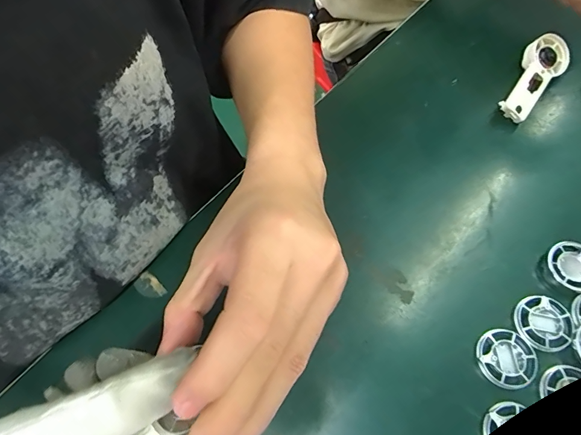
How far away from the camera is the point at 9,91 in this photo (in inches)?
6.59

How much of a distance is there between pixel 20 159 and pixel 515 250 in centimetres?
35.1

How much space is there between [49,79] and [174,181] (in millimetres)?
142

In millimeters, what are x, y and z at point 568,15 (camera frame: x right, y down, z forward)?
(284, -207, 399)

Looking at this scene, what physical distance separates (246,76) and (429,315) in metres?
0.231

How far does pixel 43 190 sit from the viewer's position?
21.7 centimetres

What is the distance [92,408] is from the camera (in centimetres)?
15.1

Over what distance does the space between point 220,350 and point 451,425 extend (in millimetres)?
202

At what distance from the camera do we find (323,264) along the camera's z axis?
0.552ft

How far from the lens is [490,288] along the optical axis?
0.312 metres

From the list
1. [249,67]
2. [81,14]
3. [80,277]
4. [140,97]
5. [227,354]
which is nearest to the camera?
[227,354]

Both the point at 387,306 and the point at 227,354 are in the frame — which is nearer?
the point at 227,354

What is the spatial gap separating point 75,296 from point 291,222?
18.9 cm

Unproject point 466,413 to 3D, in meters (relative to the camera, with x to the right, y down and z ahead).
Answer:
(0.120, 0.133, 0.265)

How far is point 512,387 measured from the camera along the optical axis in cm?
26.5

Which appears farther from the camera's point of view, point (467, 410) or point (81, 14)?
point (467, 410)

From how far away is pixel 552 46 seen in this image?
1.229 feet

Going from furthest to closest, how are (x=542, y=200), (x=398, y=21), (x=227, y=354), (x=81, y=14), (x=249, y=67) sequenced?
(x=398, y=21)
(x=542, y=200)
(x=249, y=67)
(x=81, y=14)
(x=227, y=354)

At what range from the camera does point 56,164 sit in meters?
0.211

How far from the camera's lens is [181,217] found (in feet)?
1.049

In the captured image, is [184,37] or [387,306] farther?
[387,306]

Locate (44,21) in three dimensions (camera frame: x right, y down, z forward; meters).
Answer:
(-0.107, -0.085, 0.167)

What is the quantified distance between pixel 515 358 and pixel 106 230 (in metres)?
0.299
